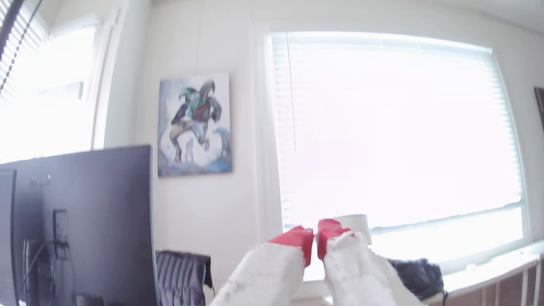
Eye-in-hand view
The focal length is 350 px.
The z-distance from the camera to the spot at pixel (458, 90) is 76.0 in.
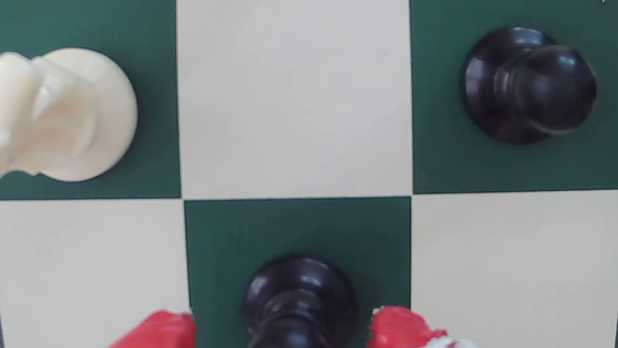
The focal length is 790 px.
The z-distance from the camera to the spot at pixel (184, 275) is 5.1 in.
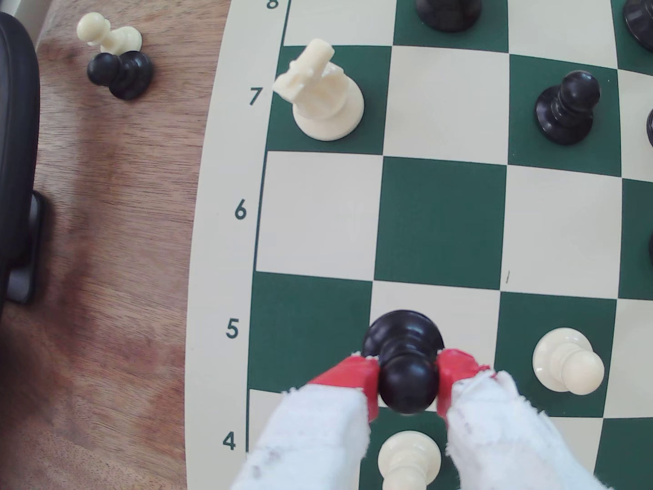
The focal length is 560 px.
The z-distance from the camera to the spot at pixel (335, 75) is 5.8 in.
